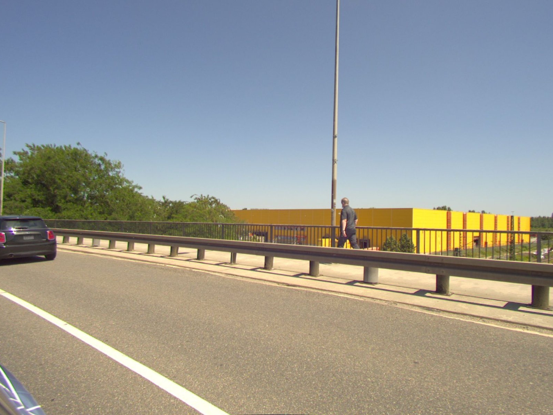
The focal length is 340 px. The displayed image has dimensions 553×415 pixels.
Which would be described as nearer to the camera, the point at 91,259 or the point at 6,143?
the point at 91,259

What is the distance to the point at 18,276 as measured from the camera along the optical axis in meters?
8.16

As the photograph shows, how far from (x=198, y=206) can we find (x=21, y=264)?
35112 mm

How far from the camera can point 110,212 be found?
112 ft

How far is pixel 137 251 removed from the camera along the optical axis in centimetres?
1253

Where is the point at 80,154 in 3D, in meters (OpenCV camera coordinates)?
(-18.42, -4.87, 32.53)

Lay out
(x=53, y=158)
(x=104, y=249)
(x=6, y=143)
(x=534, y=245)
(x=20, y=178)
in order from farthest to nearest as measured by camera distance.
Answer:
(x=20, y=178), (x=53, y=158), (x=6, y=143), (x=104, y=249), (x=534, y=245)

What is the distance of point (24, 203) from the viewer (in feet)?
110

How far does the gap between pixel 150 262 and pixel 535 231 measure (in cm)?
963

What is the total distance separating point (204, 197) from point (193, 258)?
4122 centimetres

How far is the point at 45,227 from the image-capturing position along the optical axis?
10008mm

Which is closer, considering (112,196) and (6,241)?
(6,241)

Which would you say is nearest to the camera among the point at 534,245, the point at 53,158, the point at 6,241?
the point at 534,245

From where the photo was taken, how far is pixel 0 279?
7.77 m

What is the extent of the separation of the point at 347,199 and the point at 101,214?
3507cm

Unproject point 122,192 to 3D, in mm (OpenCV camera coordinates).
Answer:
(-15594, -1507, 34995)

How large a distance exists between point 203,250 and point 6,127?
1060 inches

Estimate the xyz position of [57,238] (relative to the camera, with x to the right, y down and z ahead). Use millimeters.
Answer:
(-6174, 840, 9792)

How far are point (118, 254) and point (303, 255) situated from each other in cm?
772

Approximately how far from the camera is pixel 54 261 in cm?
1063

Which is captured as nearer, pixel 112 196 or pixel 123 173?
pixel 112 196

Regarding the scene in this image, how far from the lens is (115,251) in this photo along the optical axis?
41.2 feet

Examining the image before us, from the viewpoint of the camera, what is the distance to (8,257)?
9.17 metres
